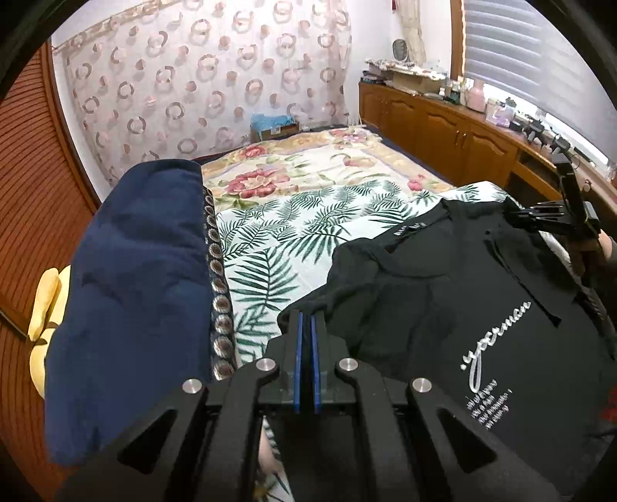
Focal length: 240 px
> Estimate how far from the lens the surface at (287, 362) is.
78 mm.
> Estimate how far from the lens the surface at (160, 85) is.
1109 mm.
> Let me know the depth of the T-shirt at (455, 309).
208 mm.
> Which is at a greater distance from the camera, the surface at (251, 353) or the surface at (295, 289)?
The surface at (295, 289).
